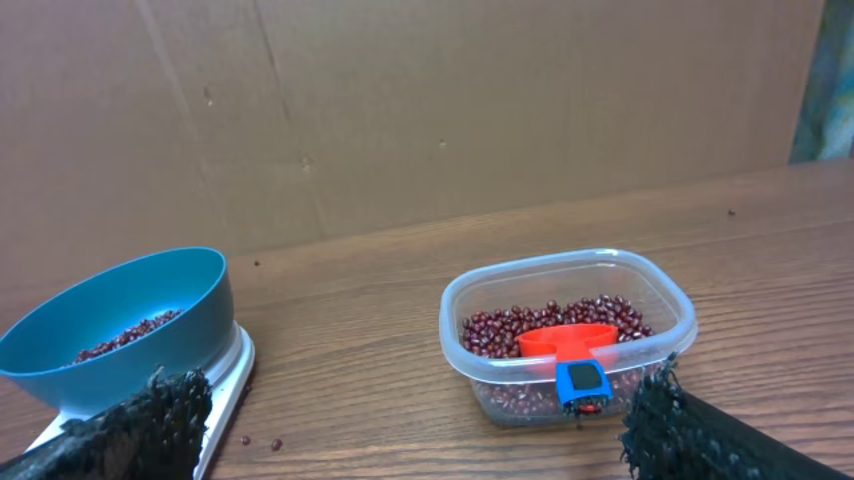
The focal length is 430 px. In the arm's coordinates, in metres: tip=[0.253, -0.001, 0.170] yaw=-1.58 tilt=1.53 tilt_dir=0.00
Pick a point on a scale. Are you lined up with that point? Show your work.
Scale: pixel (227, 372)
Spot straight below the gripper: below the image
Error right in the image ≈ -0.201 m
Error up in the image ≈ 0.206 m
Image right, in the arm's axes = (cos(yaw), sin(yaw)) = (cos(-1.58), sin(-1.58)) = (-0.009, -1.000)
Image up, in the arm's axes = (-sin(yaw), cos(yaw)) = (1.000, -0.009)
Move = error right × image right + error up × image up = -0.201 × (-0.009, -1.000) + 0.206 × (1.000, -0.009) = (0.208, 0.199) m
Goal = tip + move = (0.253, -0.001) + (0.208, 0.199) = (0.461, 0.198) m
Distance to move = √(0.208² + 0.199²) = 0.288 m
Lined up (within 0.02 m)? 0.288 ≥ 0.02, so no
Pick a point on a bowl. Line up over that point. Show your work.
Bowl: pixel (176, 279)
Spot straight below the gripper: below the image
Error right in the image ≈ -0.274 m
Error up in the image ≈ 0.293 m
Image right, in the arm's axes = (cos(yaw), sin(yaw)) = (cos(-1.58), sin(-1.58)) = (-0.009, -1.000)
Image up, in the arm's axes = (-sin(yaw), cos(yaw)) = (1.000, -0.009)
Move = error right × image right + error up × image up = -0.274 × (-0.009, -1.000) + 0.293 × (1.000, -0.009) = (0.295, 0.271) m
Goal = tip + move = (0.253, -0.001) + (0.295, 0.271) = (0.548, 0.270) m
Distance to move = √(0.295² + 0.271²) = 0.401 m
Lined up before the move (within 0.02 m)? 0.401 ≥ 0.02, so no
